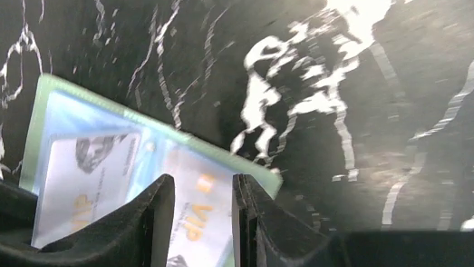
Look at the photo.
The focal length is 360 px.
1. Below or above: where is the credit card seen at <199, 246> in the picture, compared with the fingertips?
Below.
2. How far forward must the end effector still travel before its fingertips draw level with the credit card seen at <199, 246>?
0.007 m.
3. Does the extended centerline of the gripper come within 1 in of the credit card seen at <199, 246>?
No.
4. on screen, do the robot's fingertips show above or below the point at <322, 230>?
Above.
